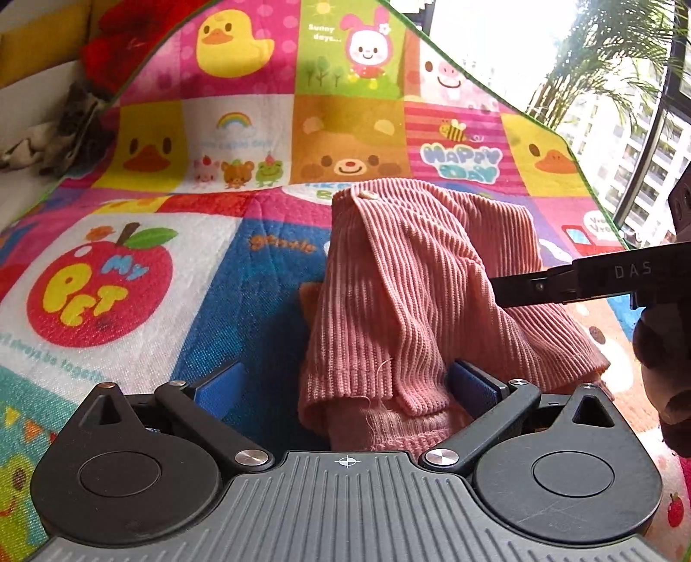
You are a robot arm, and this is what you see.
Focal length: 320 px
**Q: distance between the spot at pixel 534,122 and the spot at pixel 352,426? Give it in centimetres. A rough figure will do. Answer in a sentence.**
The vector from the spot at pixel 534,122 to the spot at pixel 352,426 has a length of 64 cm.

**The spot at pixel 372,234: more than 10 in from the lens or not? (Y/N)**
N

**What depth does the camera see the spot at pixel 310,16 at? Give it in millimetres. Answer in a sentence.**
The distance between the lens and the spot at pixel 310,16 is 372 mm.

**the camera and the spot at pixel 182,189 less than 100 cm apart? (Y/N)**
Y

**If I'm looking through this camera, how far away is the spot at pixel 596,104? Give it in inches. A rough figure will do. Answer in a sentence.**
In camera coordinates, the spot at pixel 596,104 has a depth of 58 in.

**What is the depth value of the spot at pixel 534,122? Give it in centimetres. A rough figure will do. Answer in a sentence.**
From where the picture was taken, the spot at pixel 534,122 is about 50 cm away.

